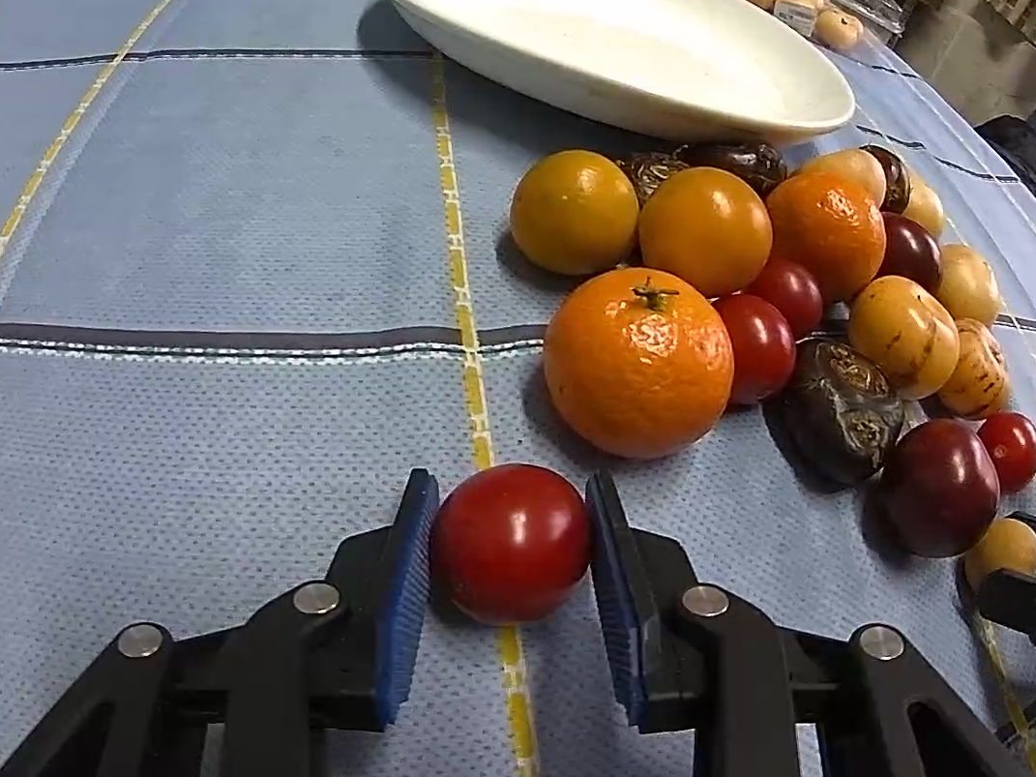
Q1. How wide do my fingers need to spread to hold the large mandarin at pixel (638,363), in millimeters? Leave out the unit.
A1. 46

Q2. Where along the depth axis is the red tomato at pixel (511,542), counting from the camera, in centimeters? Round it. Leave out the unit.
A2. 10

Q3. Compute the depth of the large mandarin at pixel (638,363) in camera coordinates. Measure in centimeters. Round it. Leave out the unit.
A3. 13

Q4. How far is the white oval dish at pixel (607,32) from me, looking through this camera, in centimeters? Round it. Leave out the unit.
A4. 31

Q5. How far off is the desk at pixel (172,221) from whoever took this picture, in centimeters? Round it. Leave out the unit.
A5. 16

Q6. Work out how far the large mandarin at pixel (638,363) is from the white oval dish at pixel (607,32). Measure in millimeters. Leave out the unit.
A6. 258

